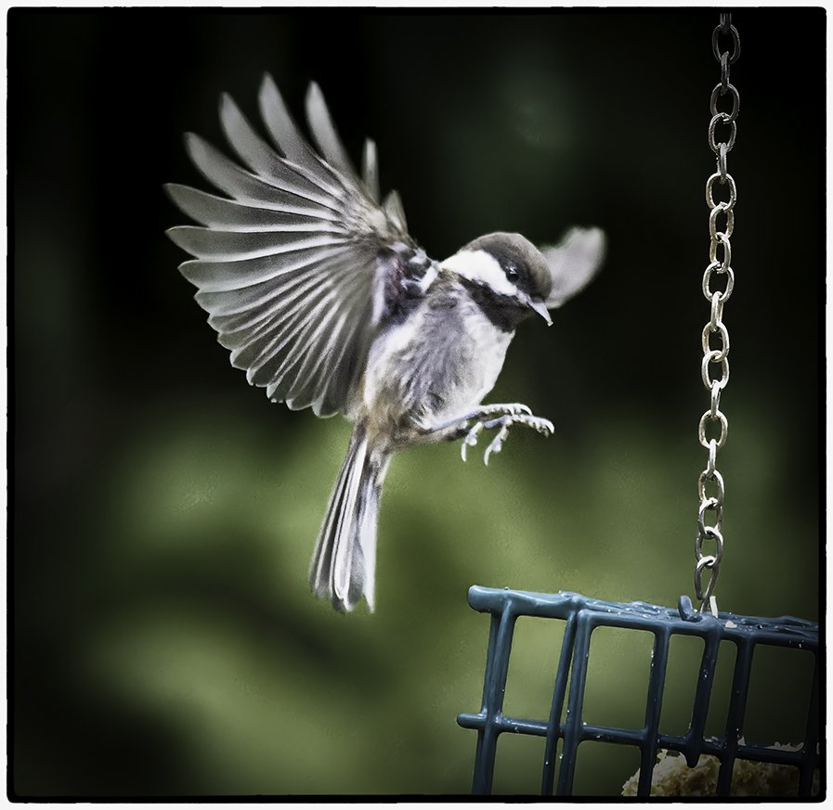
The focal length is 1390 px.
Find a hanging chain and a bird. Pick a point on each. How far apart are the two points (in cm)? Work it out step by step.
Hanging chain: at (718, 325), depth ≈ 41.5 cm
Bird: at (357, 307), depth ≈ 41.2 cm
Difference across the image ≈ 10.8 cm
Depth difference = 41.5 − 41.2 = 0.3 cm
Distance = √(difference across the image² + depth difference²) = √(10.8² + 0.3²) = 10.8 cm
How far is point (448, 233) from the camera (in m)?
0.41
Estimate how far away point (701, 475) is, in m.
0.41
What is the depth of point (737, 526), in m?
0.42
